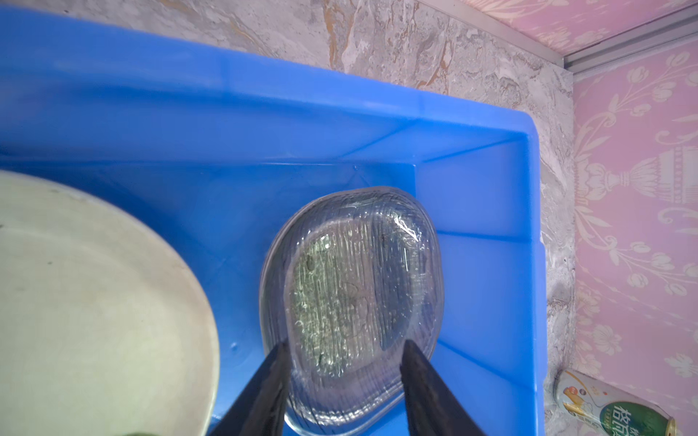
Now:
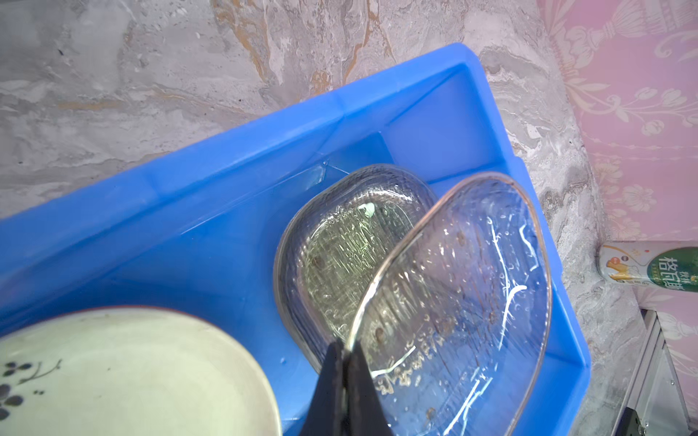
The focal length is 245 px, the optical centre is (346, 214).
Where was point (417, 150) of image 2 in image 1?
[444, 197]
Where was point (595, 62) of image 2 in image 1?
[605, 201]
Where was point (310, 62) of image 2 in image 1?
[377, 73]
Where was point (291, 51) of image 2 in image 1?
[365, 55]
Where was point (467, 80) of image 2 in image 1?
[523, 151]
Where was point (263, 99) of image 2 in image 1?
hidden
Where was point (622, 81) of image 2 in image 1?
[623, 228]
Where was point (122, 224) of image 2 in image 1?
[168, 98]
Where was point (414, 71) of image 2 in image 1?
[488, 116]
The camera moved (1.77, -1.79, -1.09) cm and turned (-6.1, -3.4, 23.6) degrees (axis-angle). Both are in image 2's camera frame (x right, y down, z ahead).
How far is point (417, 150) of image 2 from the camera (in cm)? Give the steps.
Match in image 1: (444, 197)
Lens distortion: small
With the camera's turn undone = (444, 197) rotated by (6.1, 3.4, -23.6) degrees = (442, 128)
Disparity in x = 442 - 417 = 25 px
Pixels from centre = 442 - 346 = 96 px
Depth = (focal length · move right - pixels from centre · move ahead) / disparity = (245 · 1.77 - 96 · (-1.09)) / 25 = (433.65 - (-104.64)) / 25 = 538.29 / 25 = 21.5 cm
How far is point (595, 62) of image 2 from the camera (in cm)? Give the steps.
Match in image 1: (605, 201)
Lens distortion: small, but non-square pixels can throw off triangulation
Depth ≈ 41.4 cm
